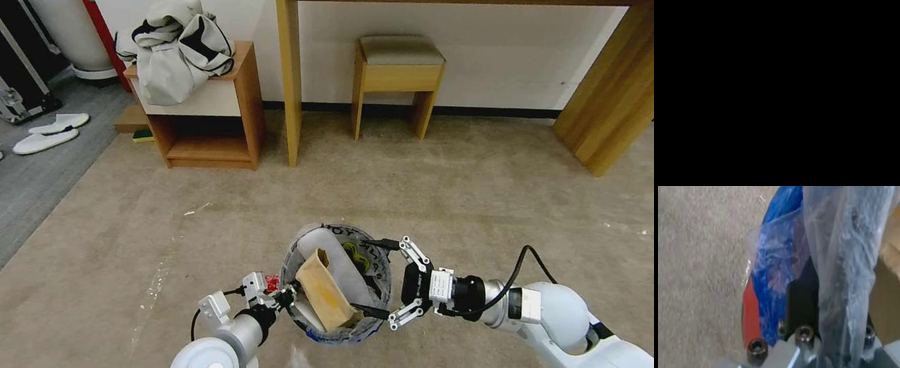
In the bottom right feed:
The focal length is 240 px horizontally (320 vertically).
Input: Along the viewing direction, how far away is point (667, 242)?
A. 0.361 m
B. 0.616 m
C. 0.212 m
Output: A
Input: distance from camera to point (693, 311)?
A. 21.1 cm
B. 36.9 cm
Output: B
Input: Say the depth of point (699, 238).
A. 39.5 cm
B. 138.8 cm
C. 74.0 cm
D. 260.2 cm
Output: A
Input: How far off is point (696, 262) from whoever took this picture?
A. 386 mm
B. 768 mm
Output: A
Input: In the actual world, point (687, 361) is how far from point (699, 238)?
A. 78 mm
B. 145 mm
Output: B
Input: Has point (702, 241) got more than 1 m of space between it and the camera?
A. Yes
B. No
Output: B
